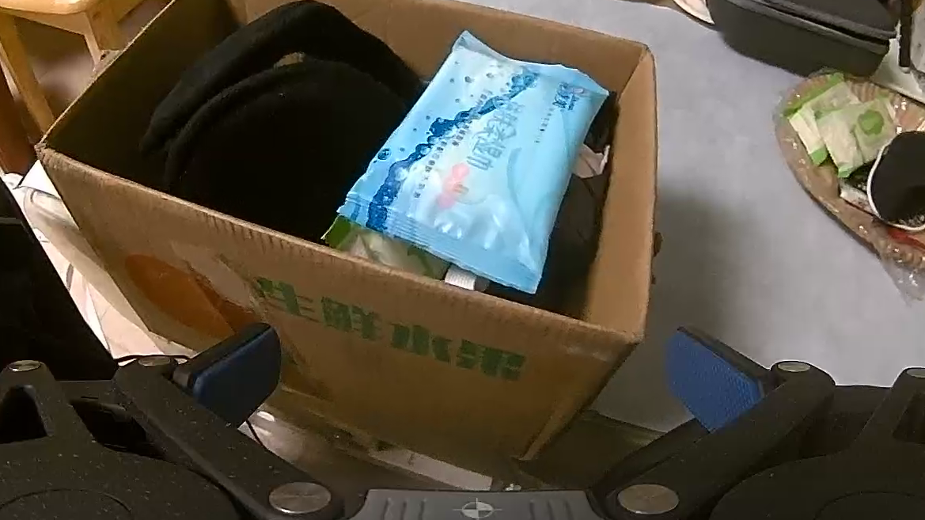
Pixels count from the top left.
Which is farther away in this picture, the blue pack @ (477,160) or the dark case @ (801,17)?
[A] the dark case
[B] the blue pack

A

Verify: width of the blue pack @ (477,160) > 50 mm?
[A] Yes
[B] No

A

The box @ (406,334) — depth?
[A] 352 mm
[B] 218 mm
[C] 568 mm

B

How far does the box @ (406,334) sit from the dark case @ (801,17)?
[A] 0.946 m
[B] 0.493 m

B

